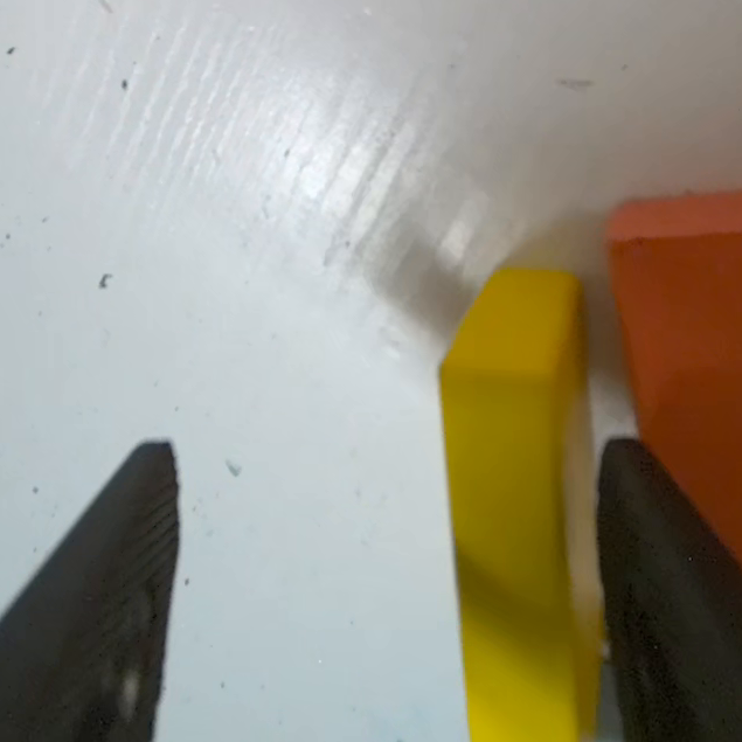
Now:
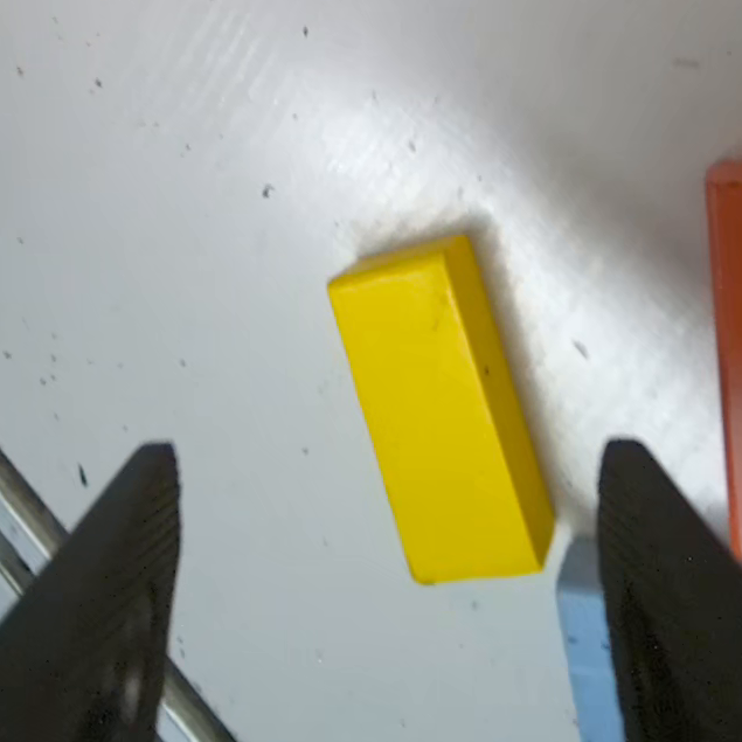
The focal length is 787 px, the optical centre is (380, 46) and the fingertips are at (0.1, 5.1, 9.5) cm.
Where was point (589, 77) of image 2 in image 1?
[460, 113]
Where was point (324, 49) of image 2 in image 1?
[148, 104]
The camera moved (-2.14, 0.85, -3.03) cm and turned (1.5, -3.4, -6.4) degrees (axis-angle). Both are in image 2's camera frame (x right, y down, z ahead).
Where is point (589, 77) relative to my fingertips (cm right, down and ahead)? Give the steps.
Same point in image 1: (460, 113)
Lens distortion: small
With the camera's turn undone = (460, 113) rotated by (-1.5, 3.4, 6.4) degrees = (498, 146)
Disparity in x = 498 - 589 = -91 px
Pixels from centre = 498 - 380 = 118 px
Depth = (focal length * move right - pixels from centre * move ahead) / disparity = (787 * (-2.14) - 118 * (-3.03)) / (-91) = (-1684.18 - (-357.54)) / (-91) = -1326.64 / (-91) = 14.6 cm
Right of the camera = (x - centre x) * depth / focal length = (589 - 380) * 14.6 / 787 = 3.9 cm
Down from the camera = (y - centre y) * depth / focal length = (77 - 46) * 14.6 / 787 = 0.6 cm
From the fingertips = (right, down, depth) - fingertips = (3.9, 0.6, 14.6) - (0.1, 5.1, 9.5) = (3.8, -4.5, 5.1) cm
Would the fingertips close on that exact spot? no
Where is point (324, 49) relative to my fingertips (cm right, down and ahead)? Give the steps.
Same point in image 1: (148, 104)
Lens distortion: small
With the camera's turn undone = (148, 104) rotated by (-1.5, 3.4, 6.4) degrees = (191, 100)
Disparity in x = 191 - 324 = -133 px
Pixels from centre = 191 - 380 = -189 px
Depth = (focal length * move right - pixels from centre * move ahead) / disparity = (787 * (-2.14) - (-189) * (-3.03)) / (-133) = (-1684.18 - 572.67) / (-133) = -2256.85 / (-133) = 17.0 cm
Right of the camera = (x - centre x) * depth / focal length = (324 - 380) * 17.0 / 787 = -1.2 cm
Down from the camera = (y - centre y) * depth / focal length = (49 - 46) * 17.0 / 787 = 0.1 cm
From the fingertips = (right, down, depth) - fingertips = (-1.2, 0.1, 17.0) - (0.1, 5.1, 9.5) = (-1.3, -5.0, 7.5) cm
Would the fingertips close on that exact spot? no
